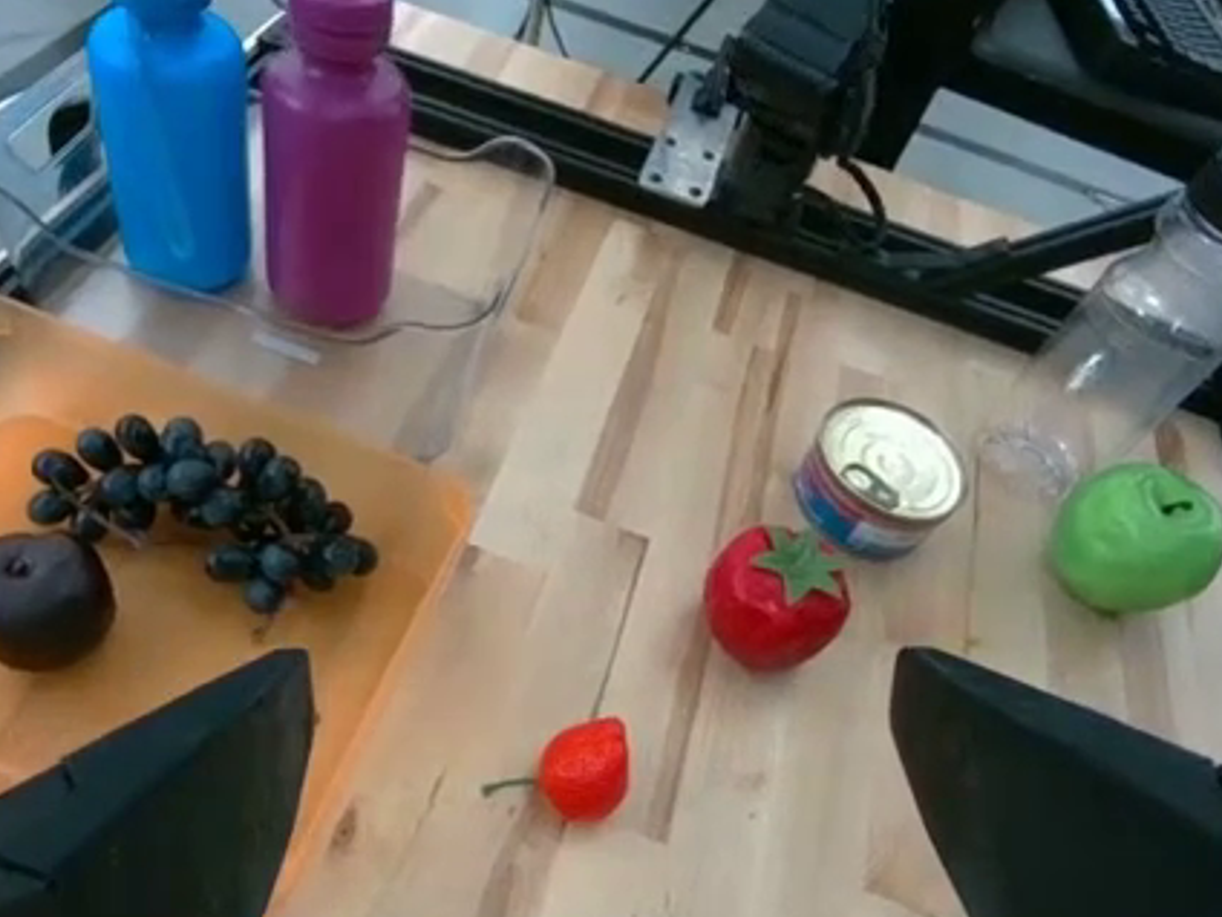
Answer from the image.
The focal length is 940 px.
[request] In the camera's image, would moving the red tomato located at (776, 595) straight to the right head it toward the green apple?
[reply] Yes.
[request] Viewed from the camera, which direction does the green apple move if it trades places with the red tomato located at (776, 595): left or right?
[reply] Left.
